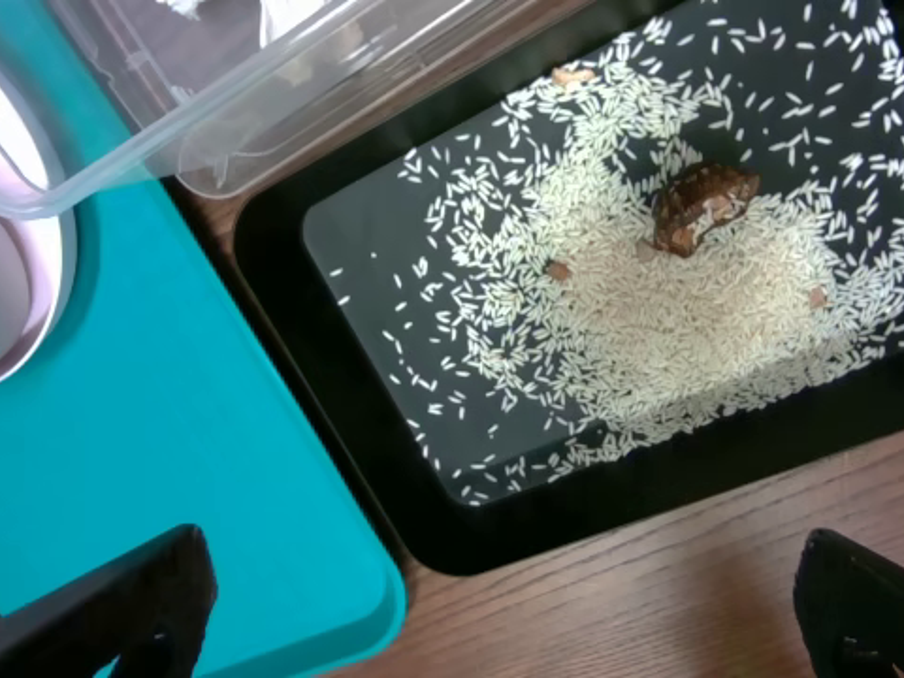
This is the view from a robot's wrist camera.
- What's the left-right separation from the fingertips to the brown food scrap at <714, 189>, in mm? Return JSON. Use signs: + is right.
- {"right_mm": 77}
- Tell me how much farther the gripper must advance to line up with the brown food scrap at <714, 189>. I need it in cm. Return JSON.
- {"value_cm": 15}
